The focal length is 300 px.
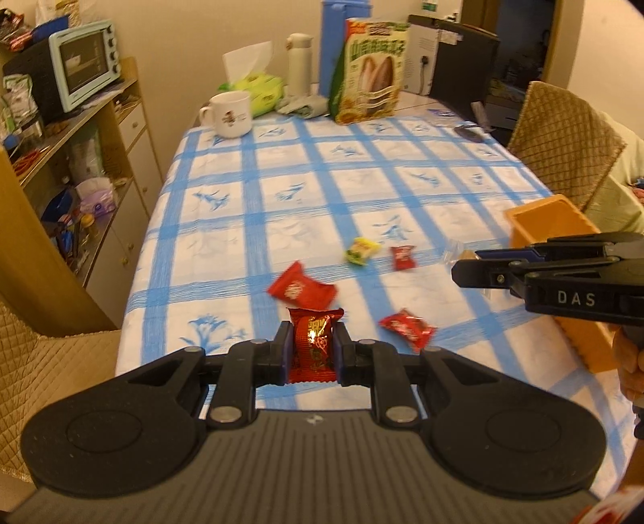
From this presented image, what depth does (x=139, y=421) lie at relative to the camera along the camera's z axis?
0.051m

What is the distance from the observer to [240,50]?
54.2 centimetres

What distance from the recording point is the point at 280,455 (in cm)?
4.9

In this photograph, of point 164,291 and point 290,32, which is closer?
point 164,291

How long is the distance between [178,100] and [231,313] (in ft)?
4.117

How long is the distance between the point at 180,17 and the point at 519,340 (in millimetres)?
1445

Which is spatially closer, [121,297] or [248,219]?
[248,219]

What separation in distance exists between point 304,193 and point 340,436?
40.6 cm

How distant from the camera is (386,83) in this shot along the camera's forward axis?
0.599m

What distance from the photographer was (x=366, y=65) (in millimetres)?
536

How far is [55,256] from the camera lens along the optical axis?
0.545m

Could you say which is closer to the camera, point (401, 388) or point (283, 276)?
point (401, 388)

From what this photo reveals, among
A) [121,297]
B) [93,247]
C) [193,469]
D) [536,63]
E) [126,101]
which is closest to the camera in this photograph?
[193,469]

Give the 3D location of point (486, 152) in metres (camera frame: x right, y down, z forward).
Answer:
(0.402, -0.238, 0.589)

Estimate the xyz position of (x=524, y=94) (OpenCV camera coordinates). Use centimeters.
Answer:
(277.8, -212.2, 280.9)

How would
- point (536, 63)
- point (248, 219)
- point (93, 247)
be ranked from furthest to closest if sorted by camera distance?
point (536, 63), point (93, 247), point (248, 219)

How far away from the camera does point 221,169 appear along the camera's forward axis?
48.1cm

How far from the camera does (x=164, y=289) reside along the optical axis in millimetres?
310

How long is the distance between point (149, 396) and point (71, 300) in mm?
886

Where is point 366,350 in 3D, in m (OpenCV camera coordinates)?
(0.018, 0.033, 0.099)

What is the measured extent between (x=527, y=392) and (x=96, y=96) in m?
1.285

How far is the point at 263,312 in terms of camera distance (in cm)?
29.7
